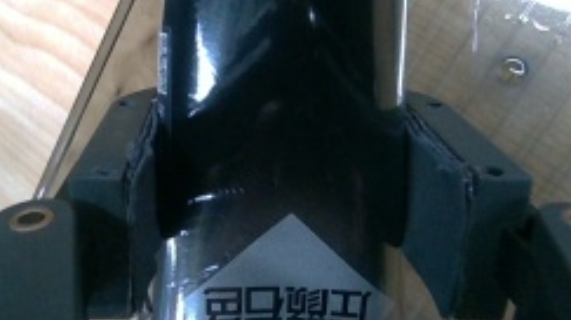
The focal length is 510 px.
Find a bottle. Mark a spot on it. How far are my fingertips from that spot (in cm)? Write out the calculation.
Where the fingertips would meet: at (272, 128), depth: about 11.2 cm
Bottle: at (283, 210), depth: about 7.8 cm
Forward = object depth - fingertip depth = 7.8 - 11.2 = -3.4 cm
Right of the fingertips: about -0.1 cm
Down from the fingertips: about 1.1 cm
Distance = sqrt(forward^2 + right^2 + down^2) = sqrt((-3.4)^2 + (-0.1)^2 + 1.1^2) = 3.6 cm
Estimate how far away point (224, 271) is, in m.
0.08
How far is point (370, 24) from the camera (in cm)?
7.8
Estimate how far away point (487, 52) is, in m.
0.15
